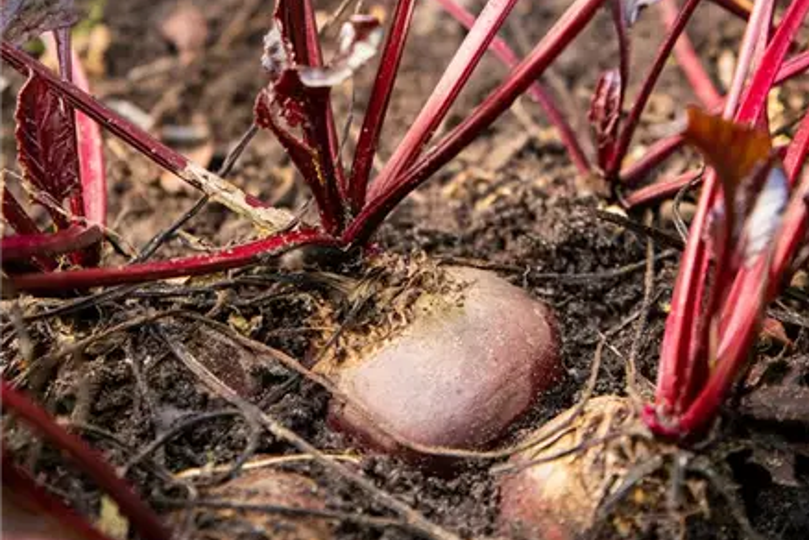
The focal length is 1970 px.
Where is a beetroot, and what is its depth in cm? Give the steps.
Position in the image: (444, 365)
Endpoints: (329, 415), (553, 317)
Size in pixels = sqrt((553 - 329)**2 + (415 - 317)**2) = 244 px
True size ~ 6.6 cm
Distance = focal length * true size / size in pixels = 1970 * 6.6 / 244 = 53.3 cm
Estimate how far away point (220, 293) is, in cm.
56.2
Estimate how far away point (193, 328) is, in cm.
55.4
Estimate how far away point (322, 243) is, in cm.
55.9
